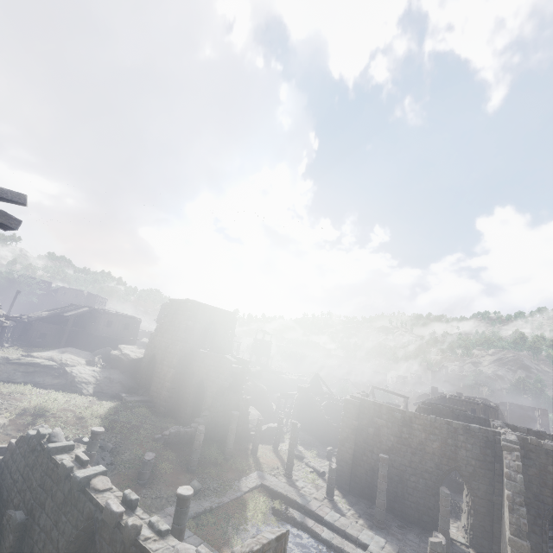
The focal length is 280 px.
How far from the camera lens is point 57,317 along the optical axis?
3875 cm

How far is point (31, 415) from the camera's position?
1747 cm

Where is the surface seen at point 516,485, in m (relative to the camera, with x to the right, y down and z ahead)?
(11.77, 10.25, 13.58)

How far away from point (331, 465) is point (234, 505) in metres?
7.37

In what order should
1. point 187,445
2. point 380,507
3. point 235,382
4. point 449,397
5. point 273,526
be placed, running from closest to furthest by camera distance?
1. point 273,526
2. point 380,507
3. point 187,445
4. point 235,382
5. point 449,397

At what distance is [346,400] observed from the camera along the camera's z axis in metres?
23.1

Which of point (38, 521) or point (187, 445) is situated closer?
point (38, 521)

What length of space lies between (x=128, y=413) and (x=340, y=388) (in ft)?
145

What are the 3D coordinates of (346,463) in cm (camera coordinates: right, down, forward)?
(548, 1473, 2177)

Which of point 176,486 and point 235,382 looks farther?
point 235,382

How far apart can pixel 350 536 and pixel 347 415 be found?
26.5 feet

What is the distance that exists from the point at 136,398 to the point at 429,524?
80.2 ft

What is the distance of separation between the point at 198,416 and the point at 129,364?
29.3 ft

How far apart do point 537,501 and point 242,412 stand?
807 inches

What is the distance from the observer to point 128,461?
55.2 ft

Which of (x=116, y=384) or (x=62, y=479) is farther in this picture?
(x=116, y=384)

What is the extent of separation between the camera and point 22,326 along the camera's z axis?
34406 mm

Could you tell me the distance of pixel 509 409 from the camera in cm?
6300

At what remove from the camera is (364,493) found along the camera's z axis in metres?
20.8

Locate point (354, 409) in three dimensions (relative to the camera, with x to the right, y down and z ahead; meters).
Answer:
(6.37, 10.80, 22.52)

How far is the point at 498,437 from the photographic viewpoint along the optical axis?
17.6m

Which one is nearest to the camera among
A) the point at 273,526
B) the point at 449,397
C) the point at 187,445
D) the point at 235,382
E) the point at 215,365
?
the point at 273,526

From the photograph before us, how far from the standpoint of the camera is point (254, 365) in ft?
215
